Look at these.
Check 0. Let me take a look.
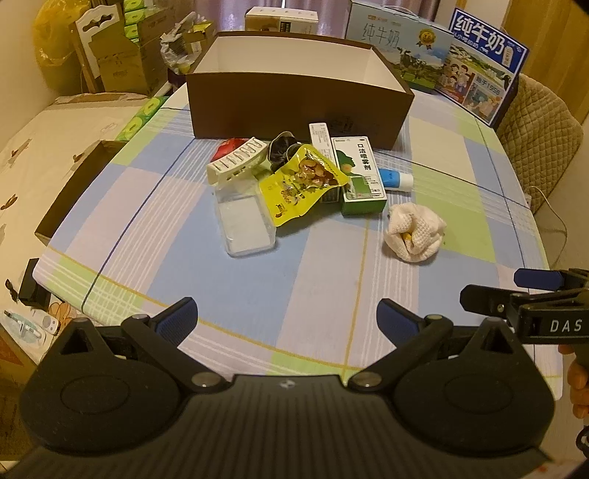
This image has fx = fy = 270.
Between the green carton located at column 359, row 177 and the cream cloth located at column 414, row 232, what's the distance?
Approximately 102 mm.
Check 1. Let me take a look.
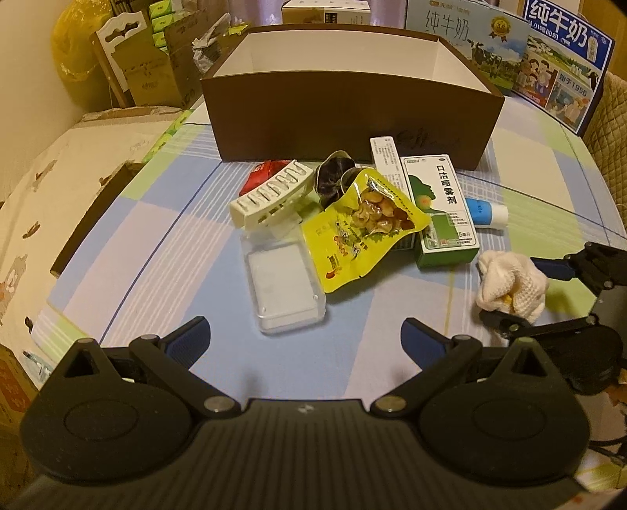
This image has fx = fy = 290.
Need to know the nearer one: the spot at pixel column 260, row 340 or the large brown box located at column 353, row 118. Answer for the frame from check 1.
The spot at pixel column 260, row 340.
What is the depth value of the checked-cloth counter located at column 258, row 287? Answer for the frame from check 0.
Approximately 285 mm.
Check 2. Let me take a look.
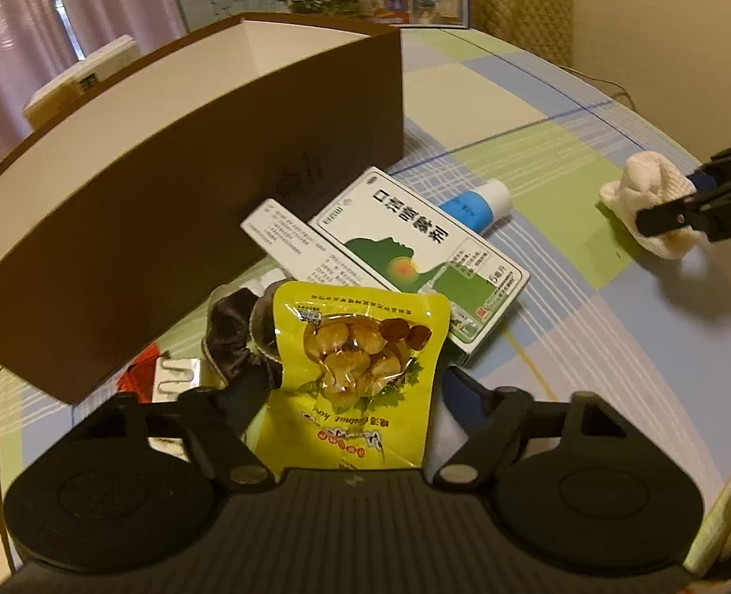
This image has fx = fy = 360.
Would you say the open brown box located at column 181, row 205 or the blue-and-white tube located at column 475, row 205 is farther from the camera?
The blue-and-white tube.
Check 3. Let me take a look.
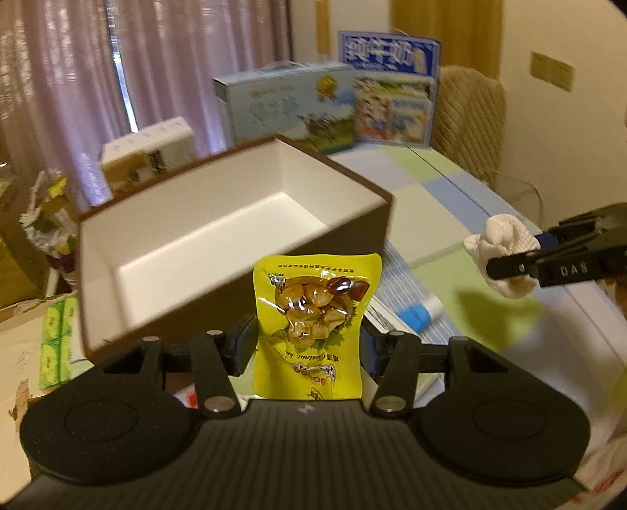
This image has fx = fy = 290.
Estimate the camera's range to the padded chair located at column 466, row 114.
Approximately 748 mm.
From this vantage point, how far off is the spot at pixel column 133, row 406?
Approximately 52 mm.
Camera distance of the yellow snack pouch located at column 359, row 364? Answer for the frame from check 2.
Approximately 149 mm.
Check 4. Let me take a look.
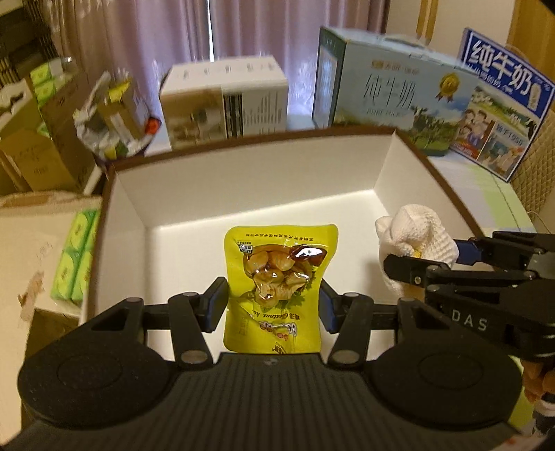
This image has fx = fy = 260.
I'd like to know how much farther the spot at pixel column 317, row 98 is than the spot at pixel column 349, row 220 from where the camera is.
Approximately 89 mm.
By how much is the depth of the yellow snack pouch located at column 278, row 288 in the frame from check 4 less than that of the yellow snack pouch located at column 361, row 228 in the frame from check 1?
103 mm.
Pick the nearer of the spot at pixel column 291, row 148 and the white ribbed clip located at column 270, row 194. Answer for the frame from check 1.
The white ribbed clip located at column 270, row 194.
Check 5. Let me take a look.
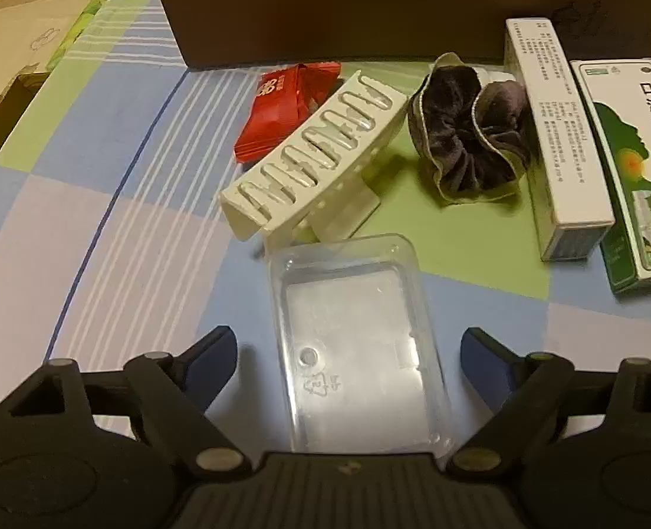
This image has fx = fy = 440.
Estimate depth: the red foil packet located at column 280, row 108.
Approximately 198 mm.
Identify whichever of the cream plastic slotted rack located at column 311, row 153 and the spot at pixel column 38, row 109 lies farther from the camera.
The spot at pixel column 38, row 109.
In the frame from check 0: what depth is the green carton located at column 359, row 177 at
Approximately 342 mm.
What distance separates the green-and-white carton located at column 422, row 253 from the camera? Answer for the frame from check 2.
Approximately 184 mm.
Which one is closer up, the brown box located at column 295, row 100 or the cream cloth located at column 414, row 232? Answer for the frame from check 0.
The cream cloth.
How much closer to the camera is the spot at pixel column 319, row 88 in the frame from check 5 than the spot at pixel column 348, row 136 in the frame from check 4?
62 mm.
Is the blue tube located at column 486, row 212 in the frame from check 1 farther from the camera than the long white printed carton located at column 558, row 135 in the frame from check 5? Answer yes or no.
Yes.
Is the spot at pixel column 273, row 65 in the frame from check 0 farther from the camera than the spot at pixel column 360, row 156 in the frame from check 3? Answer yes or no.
No.
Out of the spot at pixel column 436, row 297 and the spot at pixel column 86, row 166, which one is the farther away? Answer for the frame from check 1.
The spot at pixel column 86, row 166.
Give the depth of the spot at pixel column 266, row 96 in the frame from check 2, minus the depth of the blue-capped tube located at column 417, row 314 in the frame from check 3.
-135 mm.
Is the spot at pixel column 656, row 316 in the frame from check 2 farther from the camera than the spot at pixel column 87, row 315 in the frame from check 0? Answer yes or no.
No.
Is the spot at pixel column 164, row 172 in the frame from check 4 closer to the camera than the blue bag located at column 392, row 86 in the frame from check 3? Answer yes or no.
Yes.
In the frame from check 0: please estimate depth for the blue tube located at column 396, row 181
Approximately 371 mm.
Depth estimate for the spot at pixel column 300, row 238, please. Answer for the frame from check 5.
Approximately 199 mm.
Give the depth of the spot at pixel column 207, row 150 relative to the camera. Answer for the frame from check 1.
Approximately 377 mm.
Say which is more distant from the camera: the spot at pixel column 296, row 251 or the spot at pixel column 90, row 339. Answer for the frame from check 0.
The spot at pixel column 296, row 251.
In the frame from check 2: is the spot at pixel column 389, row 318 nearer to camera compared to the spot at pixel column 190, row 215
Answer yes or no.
Yes.
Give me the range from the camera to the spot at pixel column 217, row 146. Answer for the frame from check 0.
Approximately 411 mm.
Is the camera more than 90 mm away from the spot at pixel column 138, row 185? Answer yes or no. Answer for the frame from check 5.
Yes.
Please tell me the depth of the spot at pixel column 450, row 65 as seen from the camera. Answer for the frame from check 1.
Approximately 362 mm.
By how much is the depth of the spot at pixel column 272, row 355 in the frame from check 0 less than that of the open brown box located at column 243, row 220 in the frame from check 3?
231 mm.
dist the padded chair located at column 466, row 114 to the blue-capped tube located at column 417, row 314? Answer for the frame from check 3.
Approximately 767 mm.
